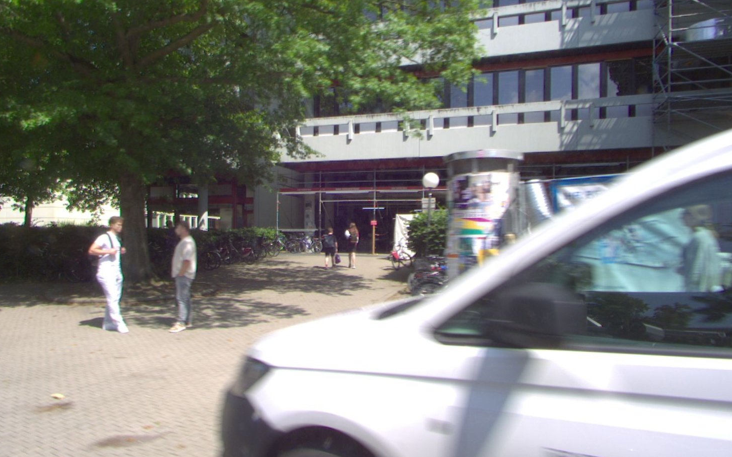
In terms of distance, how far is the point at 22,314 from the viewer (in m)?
8.57

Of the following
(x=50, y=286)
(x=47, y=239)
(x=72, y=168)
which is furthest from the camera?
(x=47, y=239)

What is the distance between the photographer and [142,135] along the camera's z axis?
12192 mm

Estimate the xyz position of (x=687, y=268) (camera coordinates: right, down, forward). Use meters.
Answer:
(0.88, 0.11, 1.42)

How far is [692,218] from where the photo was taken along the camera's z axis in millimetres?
1430

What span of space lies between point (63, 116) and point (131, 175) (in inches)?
92.3

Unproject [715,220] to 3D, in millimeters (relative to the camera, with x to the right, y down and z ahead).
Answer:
(901, -19, 1345)

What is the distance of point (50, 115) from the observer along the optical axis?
8.10 meters

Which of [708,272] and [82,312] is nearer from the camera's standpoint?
[708,272]

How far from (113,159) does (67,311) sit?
372 cm

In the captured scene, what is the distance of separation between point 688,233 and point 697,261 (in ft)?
0.26

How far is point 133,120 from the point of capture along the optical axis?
10.1m

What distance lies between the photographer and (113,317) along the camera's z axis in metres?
7.32

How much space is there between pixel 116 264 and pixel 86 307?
2.45 metres

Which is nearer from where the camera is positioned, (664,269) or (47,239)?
(664,269)

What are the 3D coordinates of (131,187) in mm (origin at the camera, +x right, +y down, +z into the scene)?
(-5681, -953, 11482)

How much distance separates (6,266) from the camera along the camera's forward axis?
50.5 ft

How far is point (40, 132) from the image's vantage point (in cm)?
1003

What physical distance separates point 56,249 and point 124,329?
12582 mm

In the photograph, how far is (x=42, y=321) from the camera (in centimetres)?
792

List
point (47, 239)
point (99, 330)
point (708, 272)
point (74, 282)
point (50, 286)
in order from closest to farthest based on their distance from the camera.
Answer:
point (708, 272)
point (99, 330)
point (50, 286)
point (74, 282)
point (47, 239)

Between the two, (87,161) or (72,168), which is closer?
(72,168)

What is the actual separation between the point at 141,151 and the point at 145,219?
6.15ft
